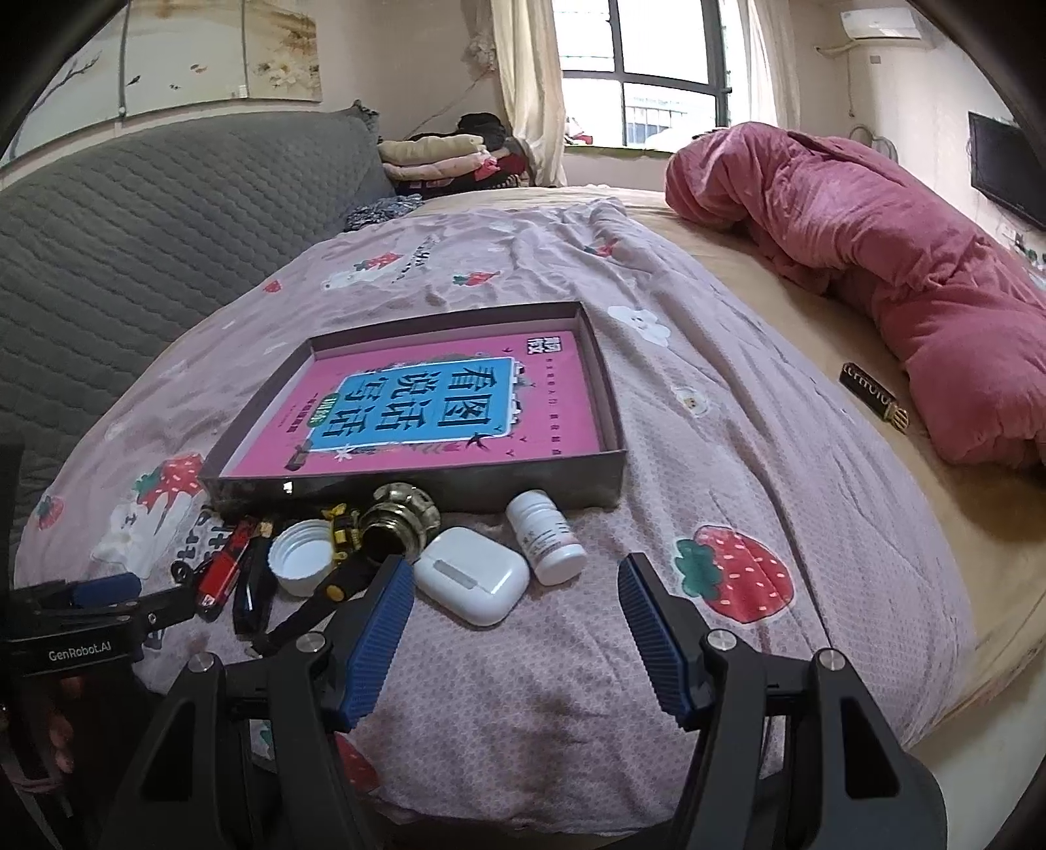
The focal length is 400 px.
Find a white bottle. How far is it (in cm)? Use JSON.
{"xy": [554, 553], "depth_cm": 18.8}
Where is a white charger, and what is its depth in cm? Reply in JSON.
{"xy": [470, 573], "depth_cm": 19.2}
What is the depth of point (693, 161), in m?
0.722
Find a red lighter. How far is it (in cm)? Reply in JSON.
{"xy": [216, 586], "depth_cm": 19.5}
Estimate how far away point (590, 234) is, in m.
0.701
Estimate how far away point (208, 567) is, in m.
0.204
